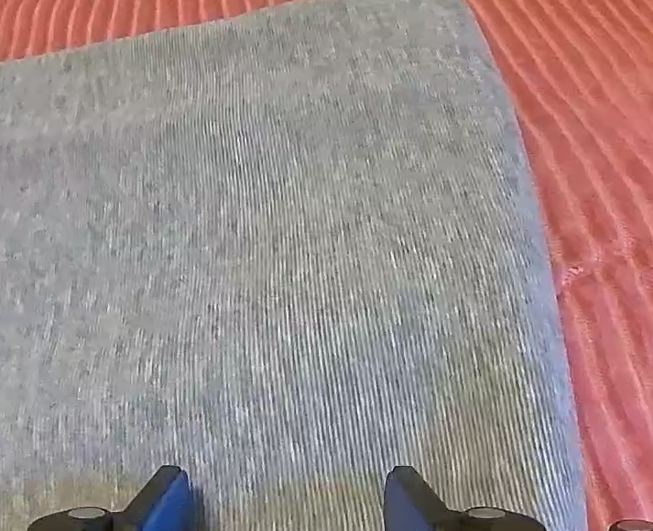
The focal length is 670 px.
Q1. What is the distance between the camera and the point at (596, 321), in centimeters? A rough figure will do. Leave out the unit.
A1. 19

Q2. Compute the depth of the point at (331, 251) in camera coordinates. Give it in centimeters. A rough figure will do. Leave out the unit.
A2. 20

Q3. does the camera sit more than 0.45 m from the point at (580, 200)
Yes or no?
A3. No

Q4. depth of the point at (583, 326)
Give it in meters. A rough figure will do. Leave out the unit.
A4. 0.19

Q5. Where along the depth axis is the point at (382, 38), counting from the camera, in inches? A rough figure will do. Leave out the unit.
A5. 10

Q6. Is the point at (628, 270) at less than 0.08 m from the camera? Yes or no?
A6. No

